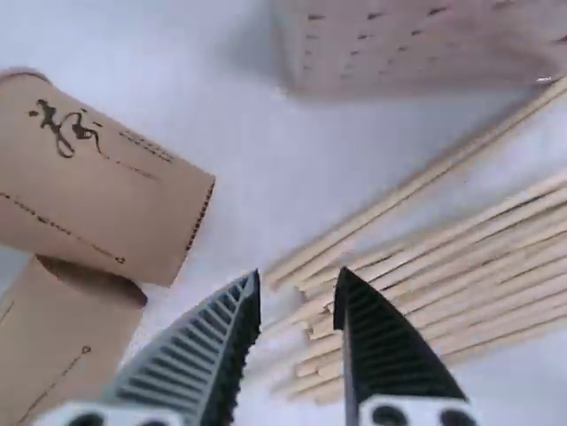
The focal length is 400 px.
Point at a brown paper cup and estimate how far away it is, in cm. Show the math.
Location: (95, 195)
Opposite edges: (64, 259), (110, 119)
Size in pixels = √((110 − 64)² + (259 − 119)²) = 147 px
Actual size ≈ 5.7 cm
Depth = focal length × actual size / size in pixels = 400 × 5.7 / 147 = 15.5 cm
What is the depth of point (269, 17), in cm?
19.6
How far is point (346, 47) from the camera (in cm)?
12.9
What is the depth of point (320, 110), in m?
0.197
